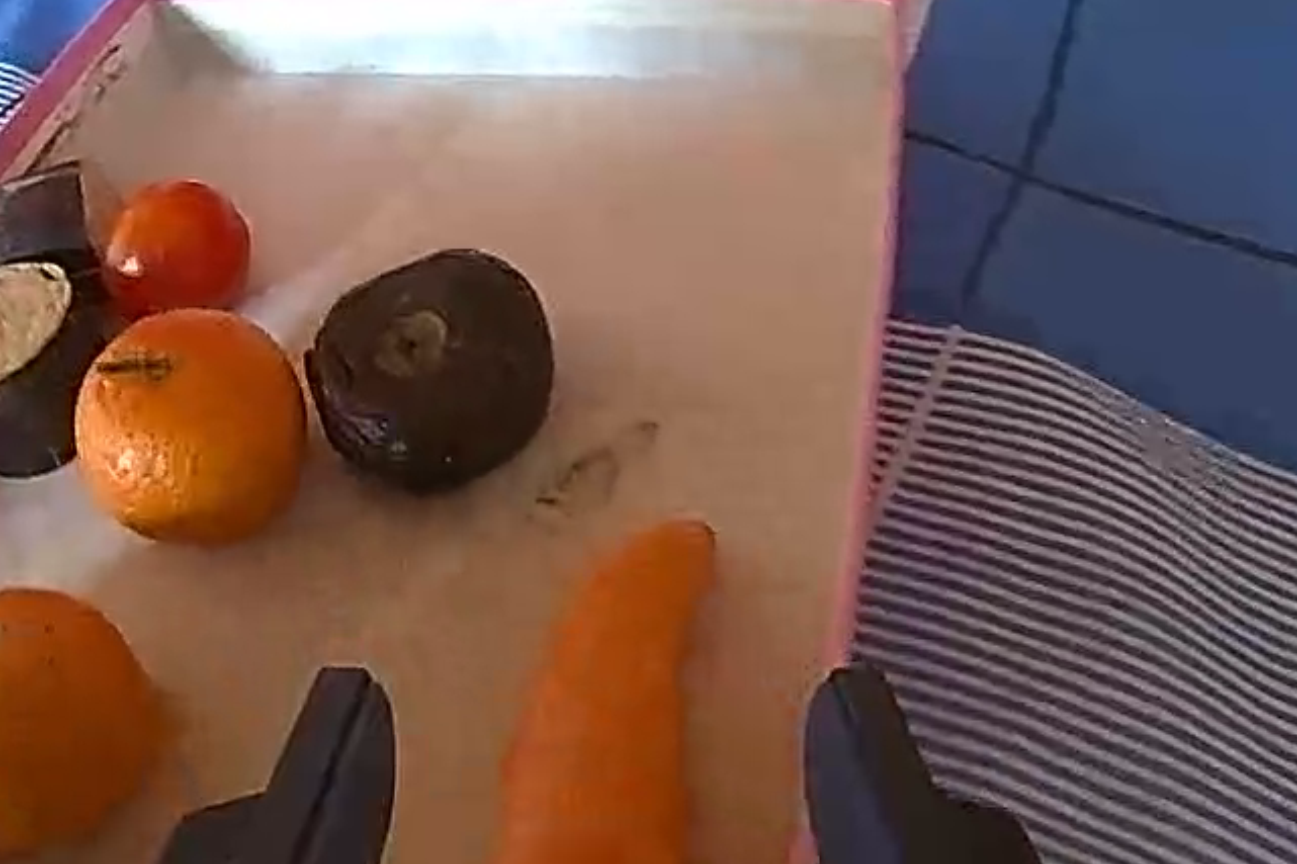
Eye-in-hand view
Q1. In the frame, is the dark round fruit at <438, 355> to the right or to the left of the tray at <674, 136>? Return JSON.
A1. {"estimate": "left"}

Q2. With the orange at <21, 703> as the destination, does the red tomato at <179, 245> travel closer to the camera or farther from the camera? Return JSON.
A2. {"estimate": "closer"}

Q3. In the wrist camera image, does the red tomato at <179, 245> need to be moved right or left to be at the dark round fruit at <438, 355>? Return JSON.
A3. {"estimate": "right"}

